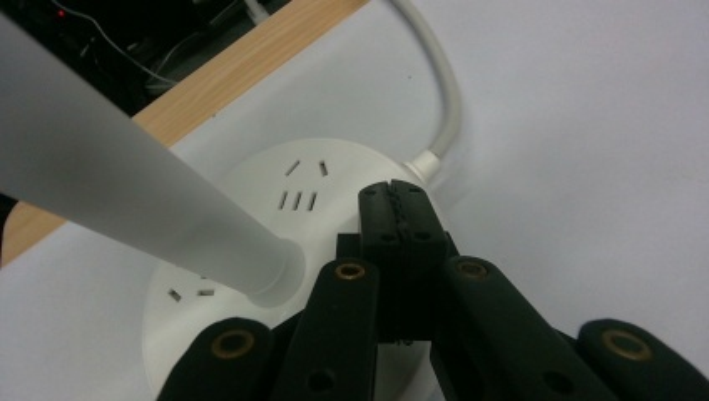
The front-to-back separation from the frosted lamp stem at <126, 192> back to the spot at <271, 54> is 20.6 cm.
The front-to-back separation from the spot at <701, 233> back to the spot at <684, 19> is 3.6 cm.
The front-to-back separation from the spot at <119, 122> back to the spot at <30, 226> is 20.8 cm.
The front-to-back separation from the spot at <365, 243> back to the spot at <674, 62> is 6.3 cm.
